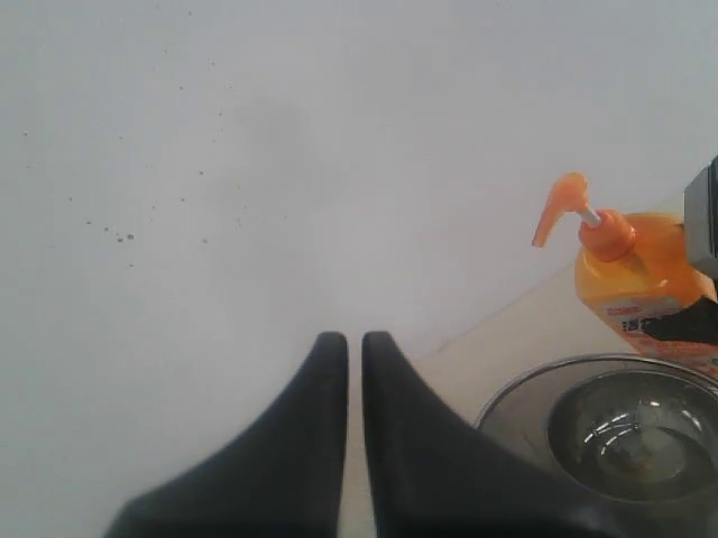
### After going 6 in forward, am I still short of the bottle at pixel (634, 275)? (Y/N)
Y

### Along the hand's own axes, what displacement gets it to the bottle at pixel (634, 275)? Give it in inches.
right 8, down 4 and forward 11

